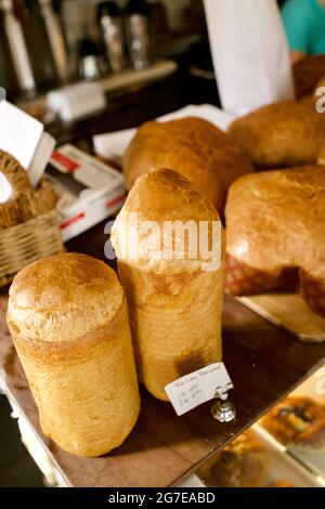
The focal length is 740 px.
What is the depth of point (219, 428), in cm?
79.3
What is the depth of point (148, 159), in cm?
101.4
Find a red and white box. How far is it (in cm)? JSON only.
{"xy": [83, 190], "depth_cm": 105.0}
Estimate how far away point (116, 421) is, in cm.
77.4
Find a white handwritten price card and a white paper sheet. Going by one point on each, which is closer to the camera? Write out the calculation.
White handwritten price card: at (198, 388), depth ~ 79.3 cm
White paper sheet: at (125, 136), depth ~ 122.2 cm
Compare the depths: 79.3 < 122.2
Closer: white handwritten price card
